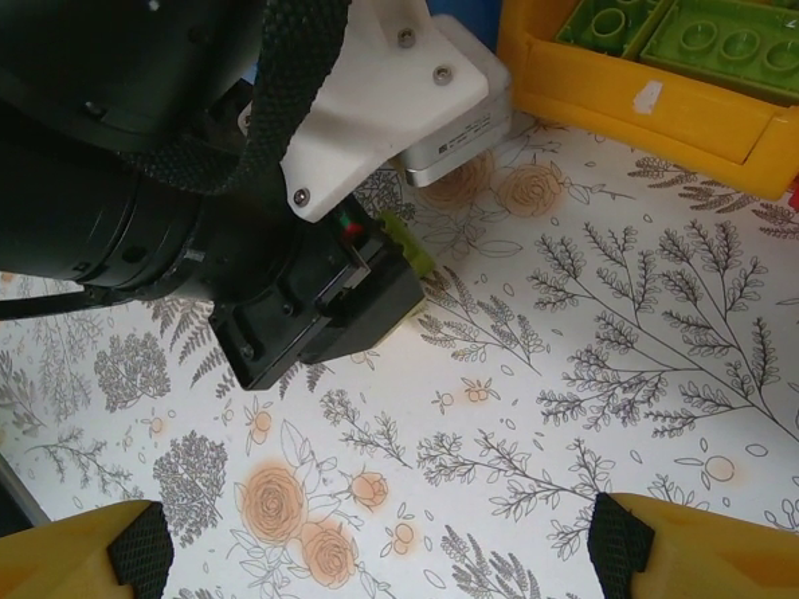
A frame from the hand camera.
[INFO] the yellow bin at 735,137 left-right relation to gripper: right
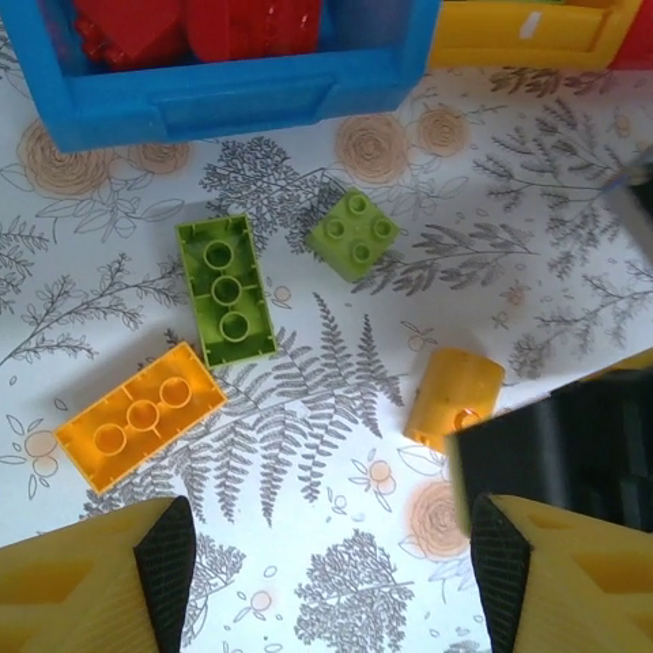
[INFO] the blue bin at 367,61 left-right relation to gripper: right
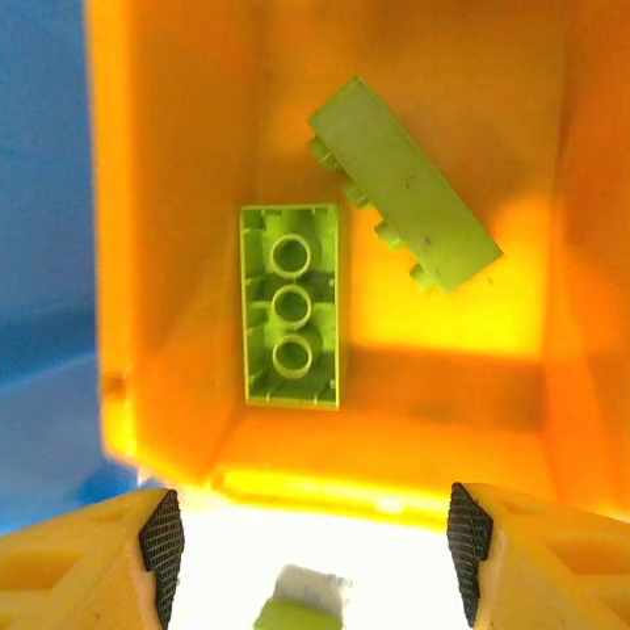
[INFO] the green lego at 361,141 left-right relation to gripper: right
